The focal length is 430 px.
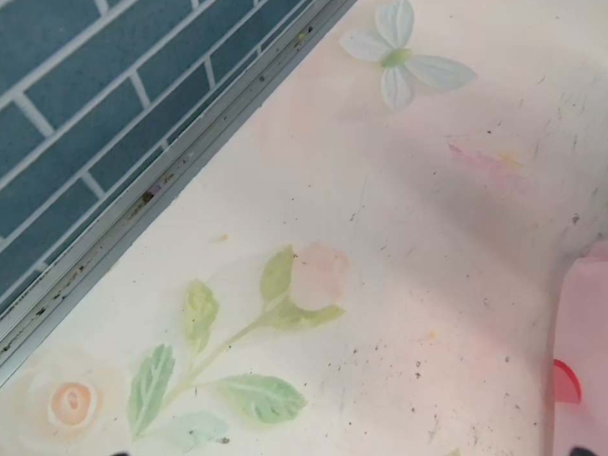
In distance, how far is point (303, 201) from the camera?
0.316 metres

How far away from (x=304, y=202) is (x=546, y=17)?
0.294 m

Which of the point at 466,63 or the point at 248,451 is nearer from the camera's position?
the point at 248,451

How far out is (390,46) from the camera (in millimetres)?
367

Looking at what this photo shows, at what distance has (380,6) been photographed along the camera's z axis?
38.4 centimetres

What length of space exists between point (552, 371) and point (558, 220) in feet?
0.346

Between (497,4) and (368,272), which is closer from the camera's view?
(368,272)

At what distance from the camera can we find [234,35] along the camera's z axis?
0.368 metres

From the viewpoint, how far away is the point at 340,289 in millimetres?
294

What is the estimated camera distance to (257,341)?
282 mm

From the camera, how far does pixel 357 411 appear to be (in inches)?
10.56

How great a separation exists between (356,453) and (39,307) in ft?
0.726

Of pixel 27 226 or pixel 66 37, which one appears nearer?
pixel 66 37

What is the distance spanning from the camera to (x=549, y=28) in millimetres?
380

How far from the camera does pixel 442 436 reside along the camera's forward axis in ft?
0.864

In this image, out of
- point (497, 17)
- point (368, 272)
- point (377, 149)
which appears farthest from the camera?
point (497, 17)

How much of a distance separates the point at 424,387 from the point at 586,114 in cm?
26.2

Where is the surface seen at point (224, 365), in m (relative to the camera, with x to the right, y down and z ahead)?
(-0.047, 0.079, 0.277)

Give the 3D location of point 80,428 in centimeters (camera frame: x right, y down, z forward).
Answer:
(-12.6, 10.6, 26.6)

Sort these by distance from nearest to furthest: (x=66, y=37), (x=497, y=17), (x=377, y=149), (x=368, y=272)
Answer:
(x=66, y=37), (x=368, y=272), (x=377, y=149), (x=497, y=17)

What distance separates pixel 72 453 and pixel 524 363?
0.915ft

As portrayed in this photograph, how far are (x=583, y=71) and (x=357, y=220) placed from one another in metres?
0.257

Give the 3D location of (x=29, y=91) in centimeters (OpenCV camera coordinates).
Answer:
(-14.7, -7.0, 24.8)
